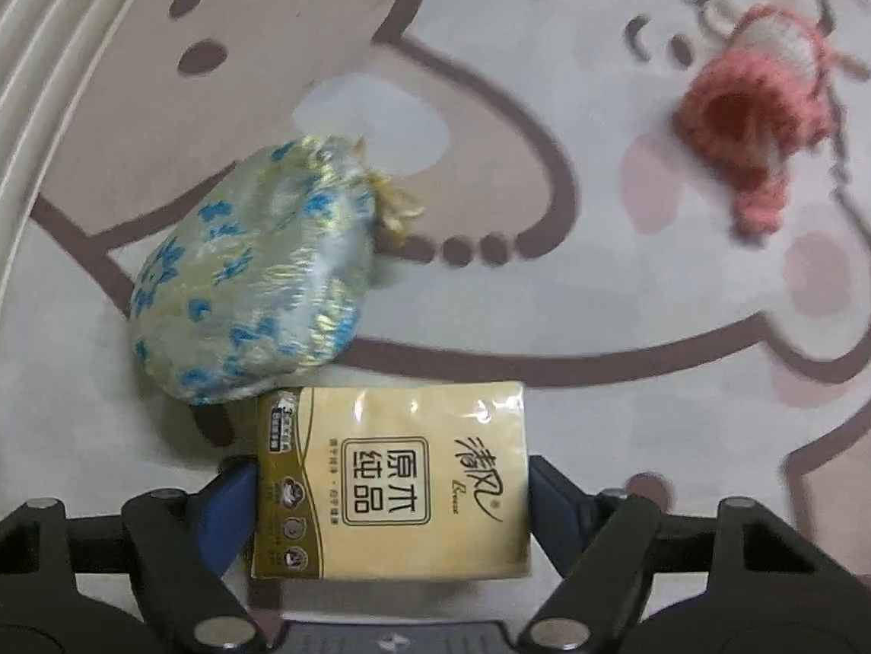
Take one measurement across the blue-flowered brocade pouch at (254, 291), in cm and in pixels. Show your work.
Real size ≈ 8.4 cm
Edges: (161, 386), (373, 173)
Apparent size = √((373 - 161)² + (386 - 173)²) = 301 px
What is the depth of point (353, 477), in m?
0.128
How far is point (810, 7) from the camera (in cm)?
22.3
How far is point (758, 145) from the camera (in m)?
0.182
